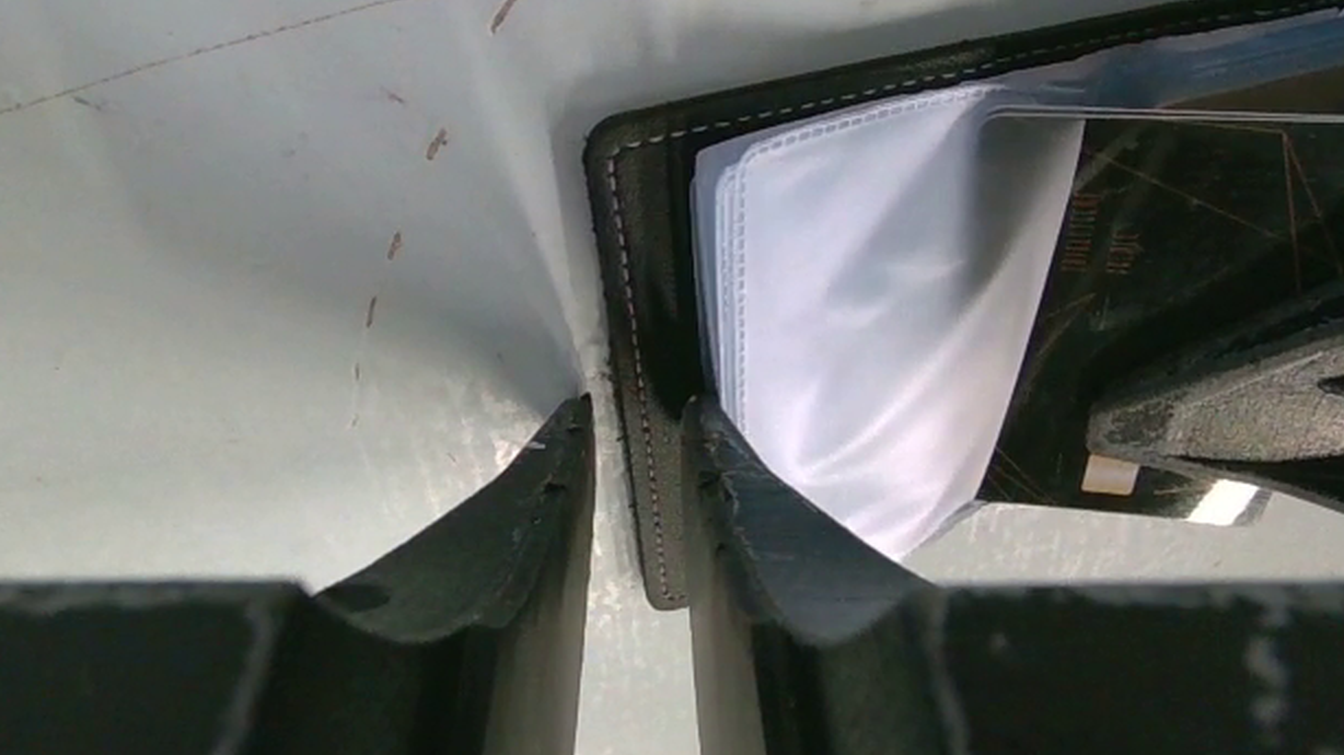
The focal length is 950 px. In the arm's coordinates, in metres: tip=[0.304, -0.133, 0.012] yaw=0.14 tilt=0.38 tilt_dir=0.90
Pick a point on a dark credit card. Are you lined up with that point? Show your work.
Dark credit card: pixel (1220, 241)
Where the gripper would land: (632, 413)
Gap right in the picture ≈ 0.086 m
Gap up in the picture ≈ 0.028 m
Picture right, in the arm's axes = (cos(yaw), sin(yaw)) = (cos(0.14), sin(0.14)) = (0.990, 0.140)
Picture up, in the arm's axes = (-sin(yaw), cos(yaw)) = (-0.140, 0.990)
Move = gap right * picture right + gap up * picture up = 0.086 * (0.990, 0.140) + 0.028 * (-0.140, 0.990) = (0.081, 0.040) m
New position = tip + move = (0.304, -0.133) + (0.081, 0.040) = (0.385, -0.093) m
Distance to move = sqrt(0.081^2 + 0.040^2) = 0.090 m
Lined up (within 0.02 m)? 0.090 >= 0.02, so no
